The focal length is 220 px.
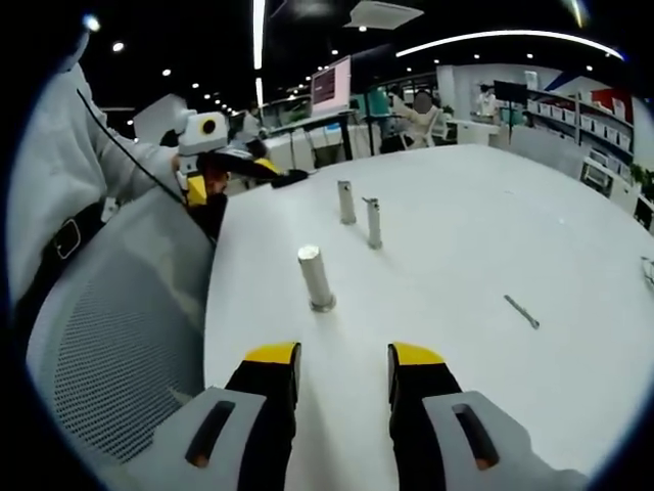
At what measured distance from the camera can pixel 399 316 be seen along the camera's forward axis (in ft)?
0.589

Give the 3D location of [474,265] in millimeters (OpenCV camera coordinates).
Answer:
(157, 19, 211)

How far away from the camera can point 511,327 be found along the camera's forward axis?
137 mm

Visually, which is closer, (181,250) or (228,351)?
(228,351)

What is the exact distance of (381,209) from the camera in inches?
14.03

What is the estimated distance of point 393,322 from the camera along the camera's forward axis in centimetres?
17.5

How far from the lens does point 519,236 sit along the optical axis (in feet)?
0.765

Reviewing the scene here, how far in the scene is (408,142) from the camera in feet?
7.004

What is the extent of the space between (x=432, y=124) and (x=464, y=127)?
1.310 m

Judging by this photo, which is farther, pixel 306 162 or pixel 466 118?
pixel 466 118

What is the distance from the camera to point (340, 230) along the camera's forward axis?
0.316 metres

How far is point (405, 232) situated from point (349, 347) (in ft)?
0.595

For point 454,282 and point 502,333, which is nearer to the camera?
point 502,333

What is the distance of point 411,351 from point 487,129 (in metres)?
3.926

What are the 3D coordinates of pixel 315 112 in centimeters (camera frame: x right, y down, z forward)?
(-10.3, -65.4, 88.1)

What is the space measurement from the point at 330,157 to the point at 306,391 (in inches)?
91.40

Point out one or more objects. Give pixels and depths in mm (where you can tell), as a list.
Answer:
- bare pin [315,278]: 178 mm
- loose cotter pin [521,311]

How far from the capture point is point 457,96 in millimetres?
3735
